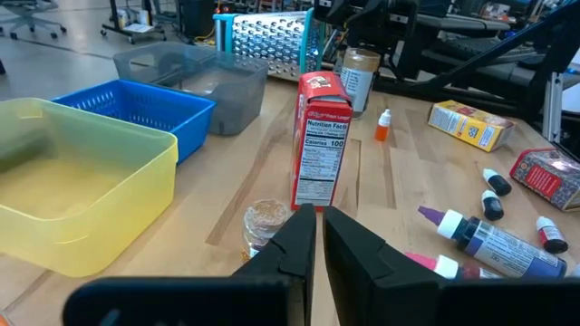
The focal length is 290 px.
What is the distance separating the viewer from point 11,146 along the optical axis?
0.313 m

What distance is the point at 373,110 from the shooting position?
60.4 cm

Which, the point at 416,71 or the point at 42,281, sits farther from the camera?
the point at 416,71

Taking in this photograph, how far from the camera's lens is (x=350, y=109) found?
9.95 inches

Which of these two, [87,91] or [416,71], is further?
[416,71]

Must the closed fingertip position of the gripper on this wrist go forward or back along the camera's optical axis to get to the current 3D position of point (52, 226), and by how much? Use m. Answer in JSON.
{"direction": "forward", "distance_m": 0.080}

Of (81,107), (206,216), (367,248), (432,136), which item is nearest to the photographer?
(367,248)

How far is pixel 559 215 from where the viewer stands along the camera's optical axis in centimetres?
37.5

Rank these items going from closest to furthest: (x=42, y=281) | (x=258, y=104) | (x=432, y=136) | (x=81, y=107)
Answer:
(x=42, y=281) → (x=81, y=107) → (x=258, y=104) → (x=432, y=136)

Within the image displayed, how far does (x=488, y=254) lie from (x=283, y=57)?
528 millimetres

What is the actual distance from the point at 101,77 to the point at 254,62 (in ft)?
8.103

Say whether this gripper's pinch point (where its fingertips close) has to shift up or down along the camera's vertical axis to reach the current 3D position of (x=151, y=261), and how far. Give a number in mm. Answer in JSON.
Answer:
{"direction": "down", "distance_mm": 65}

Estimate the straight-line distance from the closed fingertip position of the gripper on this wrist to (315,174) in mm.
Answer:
181

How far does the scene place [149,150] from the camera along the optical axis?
0.303 metres

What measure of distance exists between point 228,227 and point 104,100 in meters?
0.274

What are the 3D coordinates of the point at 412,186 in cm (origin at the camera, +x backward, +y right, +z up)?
(-40.7, 16.7, -2.8)

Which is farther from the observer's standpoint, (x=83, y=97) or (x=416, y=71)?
(x=416, y=71)

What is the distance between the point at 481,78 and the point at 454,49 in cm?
15.0

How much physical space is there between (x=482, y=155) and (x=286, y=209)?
426 millimetres

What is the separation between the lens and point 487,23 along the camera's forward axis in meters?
1.176

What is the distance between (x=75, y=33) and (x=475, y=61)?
3.865 m

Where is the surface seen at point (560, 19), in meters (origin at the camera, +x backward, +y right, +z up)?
(-0.603, 0.554, 0.303)

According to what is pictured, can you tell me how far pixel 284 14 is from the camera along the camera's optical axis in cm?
61.0

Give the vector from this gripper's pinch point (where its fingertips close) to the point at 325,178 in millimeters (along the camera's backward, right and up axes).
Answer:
(-183, 23, 6)

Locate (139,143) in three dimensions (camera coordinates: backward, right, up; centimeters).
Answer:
(-30.2, -15.9, 2.3)

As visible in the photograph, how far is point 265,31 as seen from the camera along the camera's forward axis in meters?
0.640

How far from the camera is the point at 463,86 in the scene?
2.817ft
